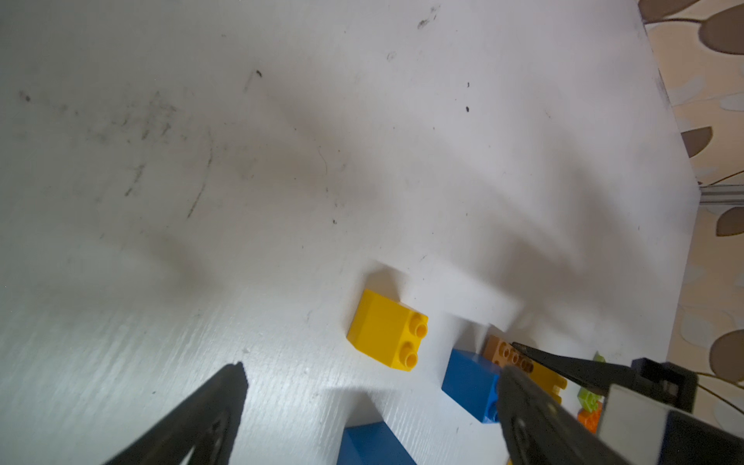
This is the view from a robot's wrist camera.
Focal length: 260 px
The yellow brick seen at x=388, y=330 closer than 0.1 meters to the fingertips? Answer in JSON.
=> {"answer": true}
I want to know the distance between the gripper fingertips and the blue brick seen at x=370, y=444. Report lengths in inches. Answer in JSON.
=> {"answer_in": 3.7}
